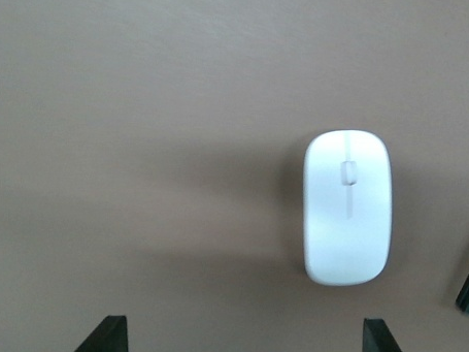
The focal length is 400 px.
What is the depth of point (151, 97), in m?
0.275
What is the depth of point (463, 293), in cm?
30.9
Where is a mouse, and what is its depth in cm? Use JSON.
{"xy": [346, 171], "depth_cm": 26.9}
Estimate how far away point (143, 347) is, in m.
0.320
